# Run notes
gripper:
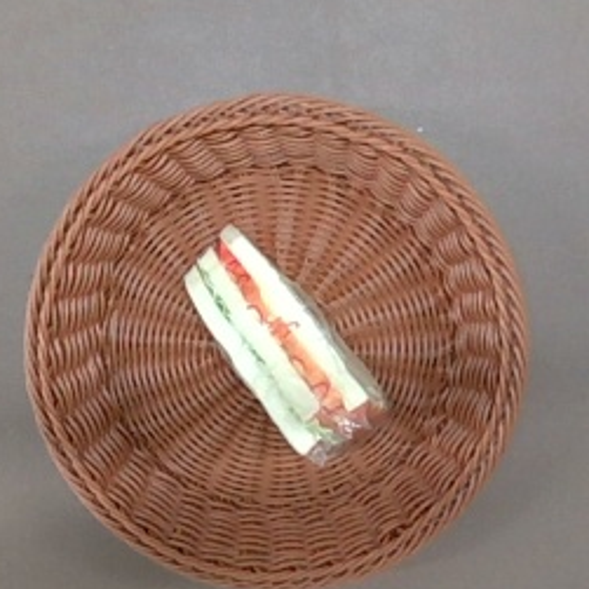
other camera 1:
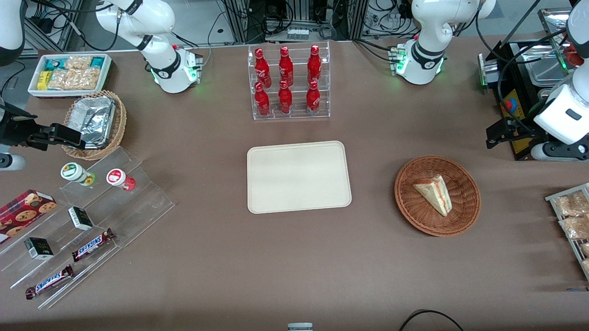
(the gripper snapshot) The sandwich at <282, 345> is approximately 54 mm in width.
